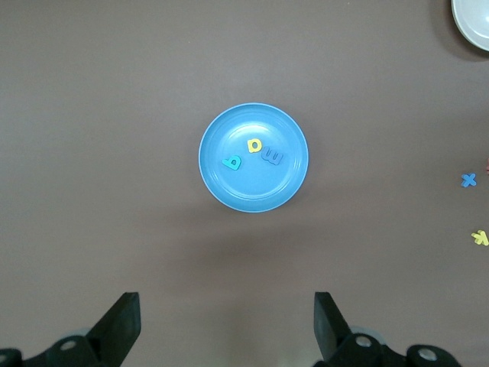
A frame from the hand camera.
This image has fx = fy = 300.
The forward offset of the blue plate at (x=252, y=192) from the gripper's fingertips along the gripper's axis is 0.399 m.
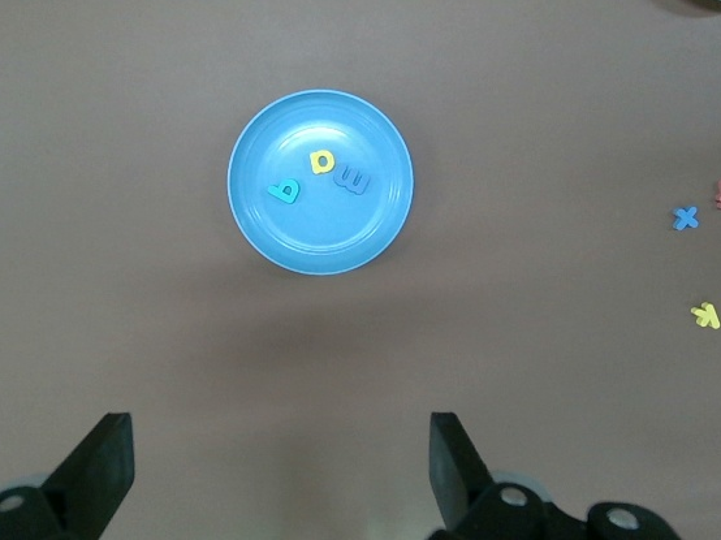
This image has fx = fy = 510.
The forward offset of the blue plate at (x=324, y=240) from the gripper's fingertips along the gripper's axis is 0.402 m.
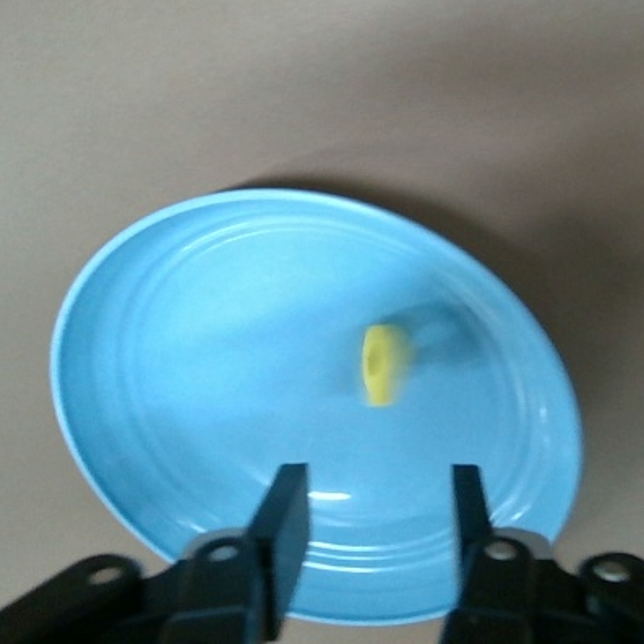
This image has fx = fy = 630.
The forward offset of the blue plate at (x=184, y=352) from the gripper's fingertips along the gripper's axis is 0.081 m.
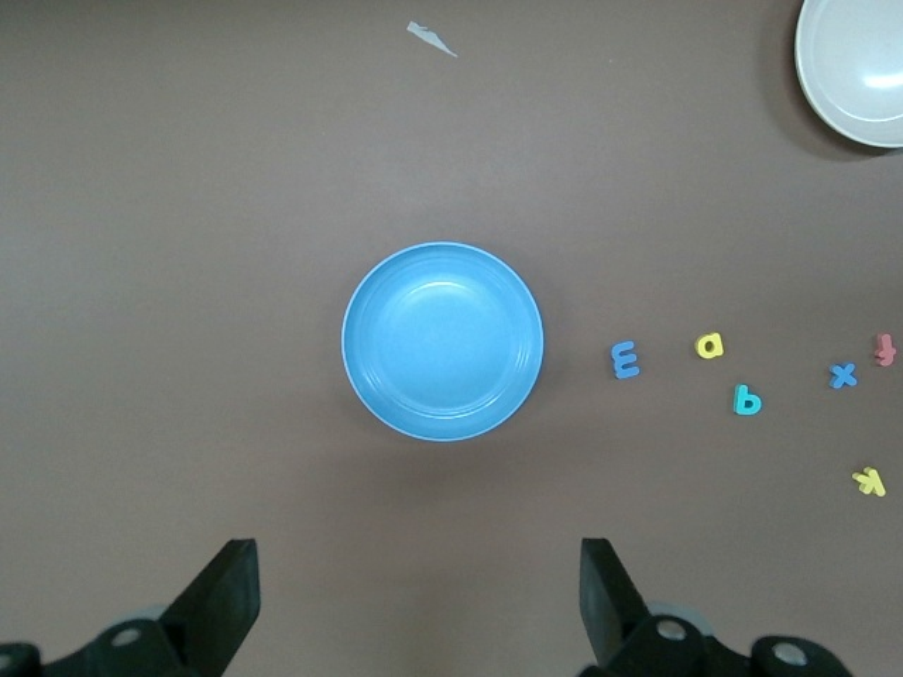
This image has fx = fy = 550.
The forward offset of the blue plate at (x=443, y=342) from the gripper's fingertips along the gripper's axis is 0.393 m.
